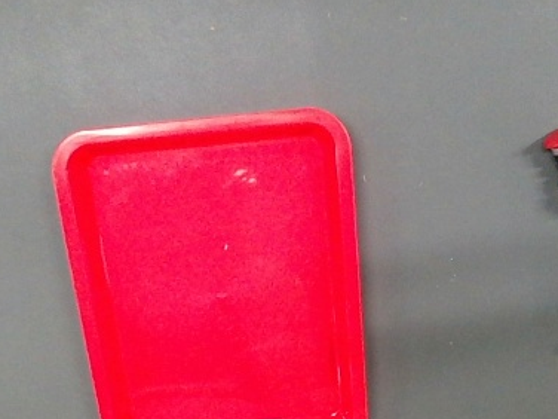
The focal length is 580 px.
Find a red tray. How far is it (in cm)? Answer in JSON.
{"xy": [211, 235], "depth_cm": 54.4}
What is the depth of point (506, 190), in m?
0.537
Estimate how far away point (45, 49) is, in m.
0.503
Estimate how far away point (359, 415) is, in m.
0.577
